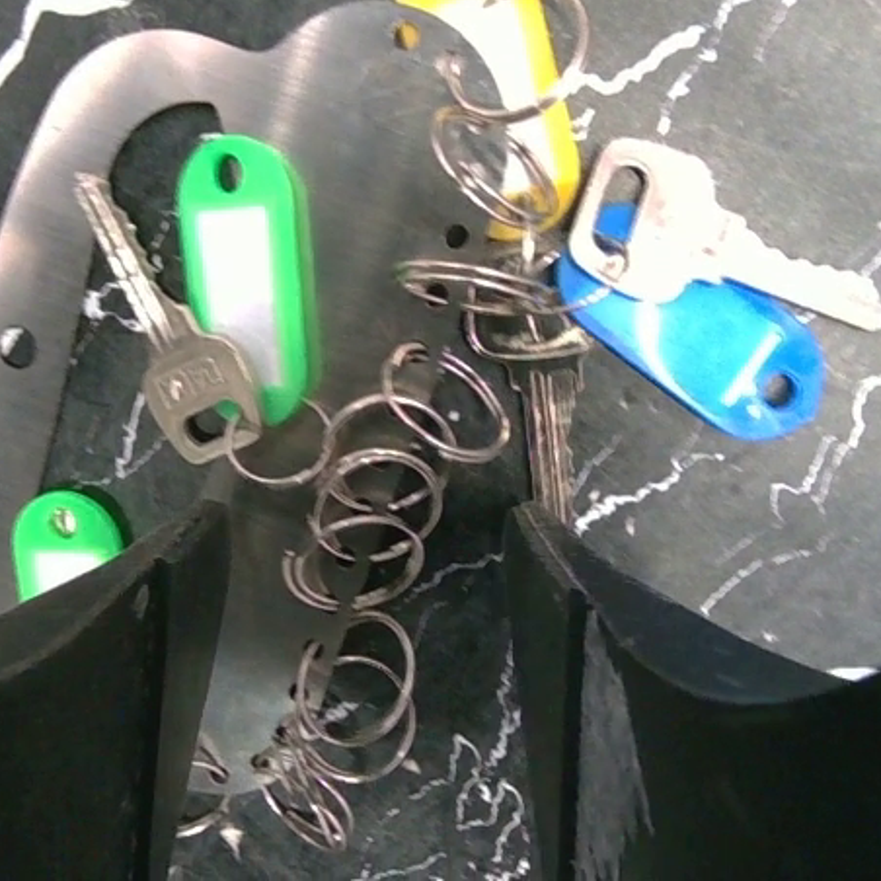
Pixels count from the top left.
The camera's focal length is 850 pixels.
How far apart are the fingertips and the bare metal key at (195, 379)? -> 4 centimetres
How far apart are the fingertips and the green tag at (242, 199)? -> 6 centimetres
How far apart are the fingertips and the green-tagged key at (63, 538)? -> 6 centimetres
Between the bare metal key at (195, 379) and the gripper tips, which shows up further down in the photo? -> the gripper tips
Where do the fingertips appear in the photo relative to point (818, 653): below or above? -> above
